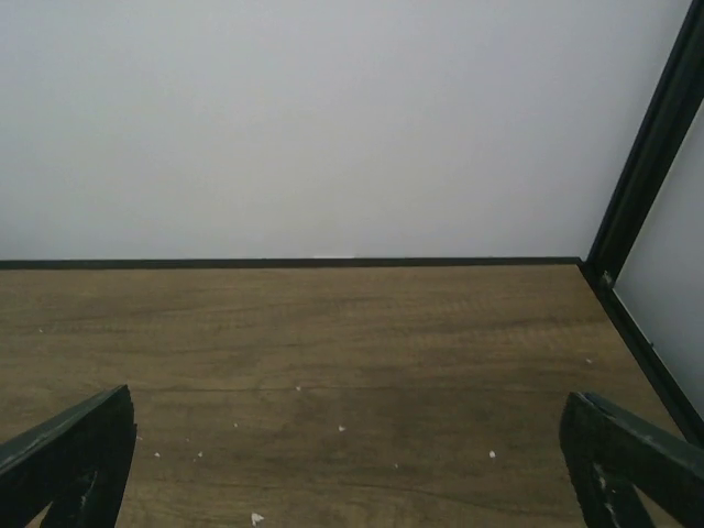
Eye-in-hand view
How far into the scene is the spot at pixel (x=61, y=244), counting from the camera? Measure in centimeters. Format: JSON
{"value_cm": 54.2}
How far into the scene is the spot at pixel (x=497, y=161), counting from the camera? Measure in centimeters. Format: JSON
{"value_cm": 46.3}
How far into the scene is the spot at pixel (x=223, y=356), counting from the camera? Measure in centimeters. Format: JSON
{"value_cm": 40.1}
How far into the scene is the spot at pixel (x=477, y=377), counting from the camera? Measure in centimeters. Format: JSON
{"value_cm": 37.4}
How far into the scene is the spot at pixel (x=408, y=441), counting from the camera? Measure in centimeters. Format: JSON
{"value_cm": 32.9}
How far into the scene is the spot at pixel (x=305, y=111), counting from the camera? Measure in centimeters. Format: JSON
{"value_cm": 43.3}
